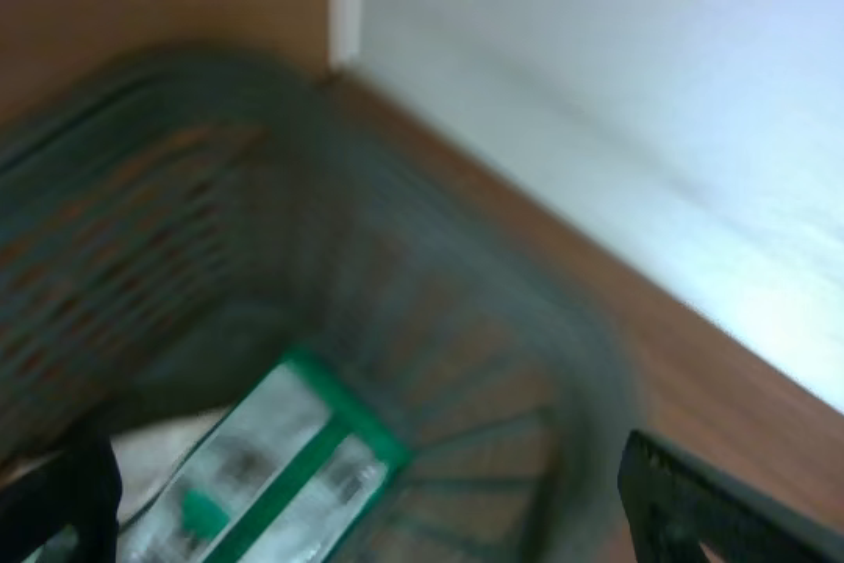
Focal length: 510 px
the grey basket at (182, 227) offset left or right of the fingertips ... Left by 12cm.
tool tip to the grey basket along axis ... 24cm.
